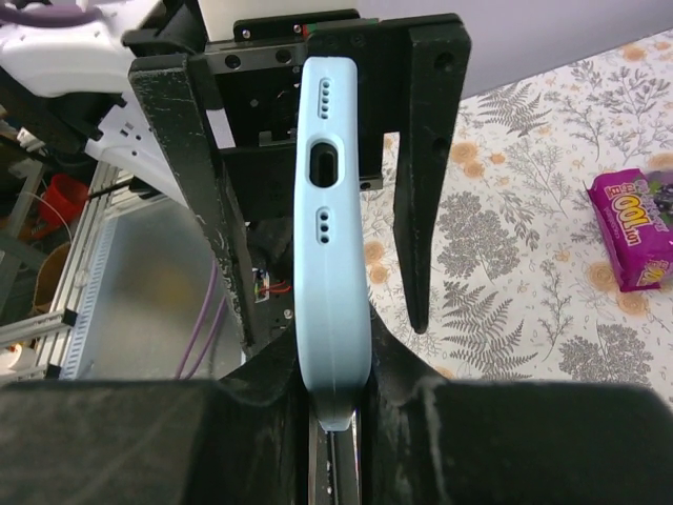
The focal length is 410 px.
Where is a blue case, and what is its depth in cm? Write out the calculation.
Position in the image: (332, 320)
Opposite edges: (294, 245), (363, 242)
Size in pixels = √((363 − 294)² + (245 − 242)²) = 69 px
True size ≈ 1.1 cm
Distance = focal length × true size / size in pixels = 410 × 1.1 / 69 = 6.5 cm
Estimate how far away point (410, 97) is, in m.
0.156
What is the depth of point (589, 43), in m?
0.694
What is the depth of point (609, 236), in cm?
45.4
